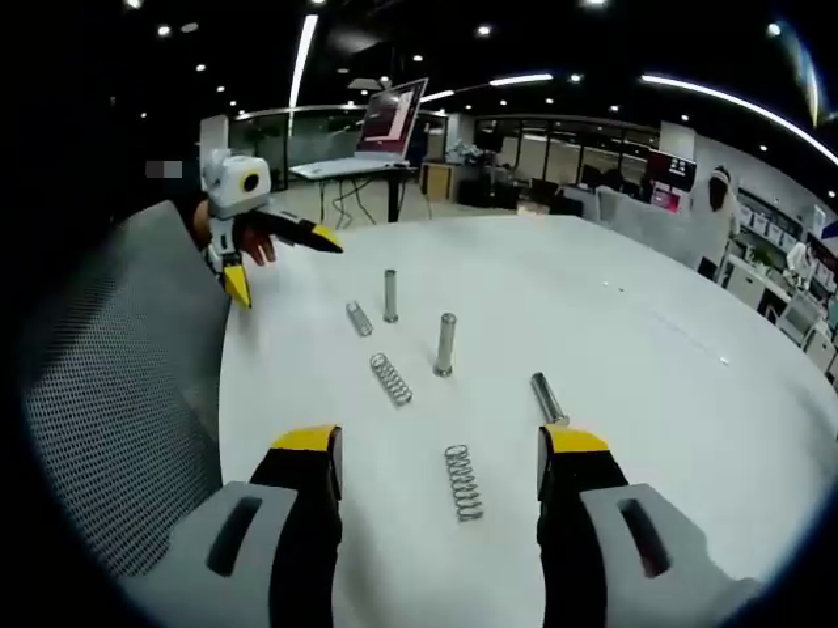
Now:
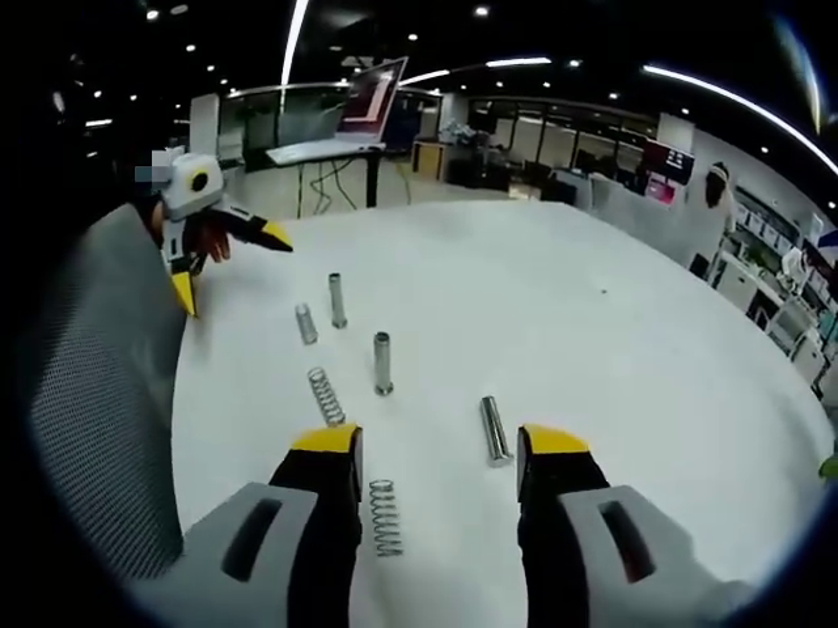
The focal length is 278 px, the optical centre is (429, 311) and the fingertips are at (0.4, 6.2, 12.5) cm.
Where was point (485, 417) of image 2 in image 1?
[538, 391]
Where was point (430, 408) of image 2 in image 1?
[486, 386]
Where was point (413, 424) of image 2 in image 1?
[473, 399]
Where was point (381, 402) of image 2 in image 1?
[442, 382]
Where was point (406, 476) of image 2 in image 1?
[475, 444]
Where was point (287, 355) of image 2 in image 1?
[342, 346]
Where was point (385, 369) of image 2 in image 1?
[448, 350]
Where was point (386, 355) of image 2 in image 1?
[451, 336]
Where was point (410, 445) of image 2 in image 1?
[474, 417]
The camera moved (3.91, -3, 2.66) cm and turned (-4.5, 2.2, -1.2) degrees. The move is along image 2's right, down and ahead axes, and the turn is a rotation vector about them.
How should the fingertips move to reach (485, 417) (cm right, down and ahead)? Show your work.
Same point in image 1: (538, 391)
Lens distortion: small
Corrected for the turn = (538, 391) rotated by (4.5, -2.2, 1.2) degrees = (522, 369)
Parallax in y = 369 − 417 = -48 px
Pixels from centre = 369 − 311 = 58 px
Depth = (focal length × move down − pixels from centre × move ahead) ÷ parallax = (278 × (-3) − 58 × 2.66) ÷ (-48) = (-834 − 154.28) ÷ (-48) = -988.28 ÷ (-48) = 20.6 cm
Right of the camera ≈ 4.4 cm
Down from the camera ≈ 8.4 cm
From the fingertips = (right, down, depth) − fingertips = (4.4, 8.4, 20.6) − (0.4, 6.2, 12.5) = (4.0, 2.2, 8.1) cm
If I closed now, would that point be between the fingertips? no
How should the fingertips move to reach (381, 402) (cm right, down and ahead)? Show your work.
Same point in image 1: (442, 382)
Lens distortion: small
Corrected for the turn = (442, 382) rotated by (4.5, -2.2, 1.2) degrees = (430, 359)
Parallax in x = 430 − 381 = 49 px
Pixels from centre = 430 − 429 = 1 px
Depth = (focal length × move right − pixels from centre × move ahead) ÷ parallax = (278 × 3.91 − 1 × 2.66) ÷ 49 = (1086.98 − 2.66) ÷ 49 = 1084.32 ÷ 49 = 22.1 cm
Right of the camera ≈ -4.0 cm
Down from the camera ≈ 7.6 cm
From the fingertips = (right, down, depth) − fingertips = (-4.0, 7.6, 22.1) − (0.4, 6.2, 12.5) = (-4.4, 1.4, 9.6) cm
If I closed now, would that point be between the fingertips? no
